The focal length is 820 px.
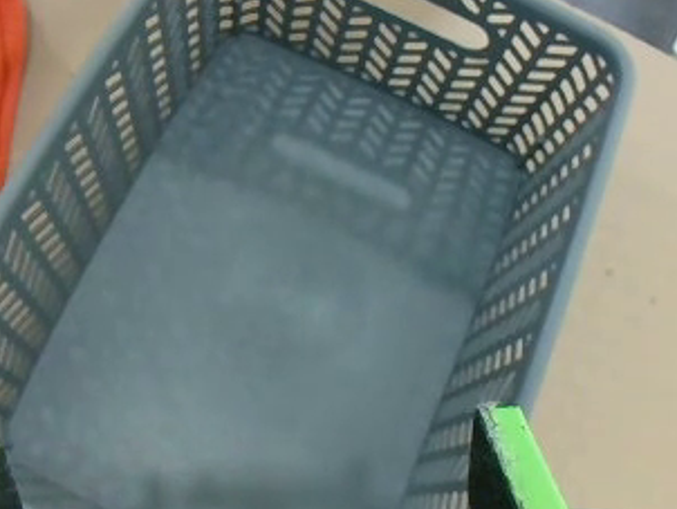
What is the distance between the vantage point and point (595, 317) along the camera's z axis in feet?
1.45

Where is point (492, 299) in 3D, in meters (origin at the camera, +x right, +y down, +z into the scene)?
(0.083, 0.024, 0.436)

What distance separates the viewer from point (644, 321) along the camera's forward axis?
436 mm

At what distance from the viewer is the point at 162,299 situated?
0.49 metres

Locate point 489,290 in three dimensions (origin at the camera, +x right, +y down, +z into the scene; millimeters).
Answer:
(84, 20, 448)

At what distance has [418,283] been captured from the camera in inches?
18.19

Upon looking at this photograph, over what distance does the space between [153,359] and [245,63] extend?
20.4 centimetres

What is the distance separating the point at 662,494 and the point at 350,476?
6.65 inches

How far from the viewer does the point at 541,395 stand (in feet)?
1.40

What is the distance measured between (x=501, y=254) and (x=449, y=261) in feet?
0.10

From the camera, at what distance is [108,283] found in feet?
1.63

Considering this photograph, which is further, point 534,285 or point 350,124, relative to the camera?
point 350,124

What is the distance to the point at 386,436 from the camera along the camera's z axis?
17.01 inches

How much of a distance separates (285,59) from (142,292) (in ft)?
0.58

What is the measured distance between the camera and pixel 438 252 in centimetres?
46.7

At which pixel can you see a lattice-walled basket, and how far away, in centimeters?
[608, 117], 36.1 centimeters
